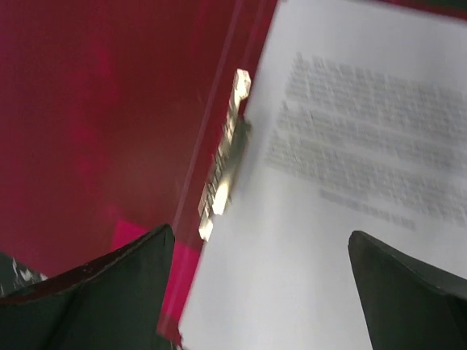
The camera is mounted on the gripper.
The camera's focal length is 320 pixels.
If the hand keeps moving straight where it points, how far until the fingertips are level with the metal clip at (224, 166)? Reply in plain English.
9.7 centimeters forward.
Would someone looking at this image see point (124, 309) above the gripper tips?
No.
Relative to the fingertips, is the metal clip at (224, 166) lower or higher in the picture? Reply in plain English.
In the picture, the metal clip at (224, 166) appears higher than the fingertips.
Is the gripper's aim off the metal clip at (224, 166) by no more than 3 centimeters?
No.
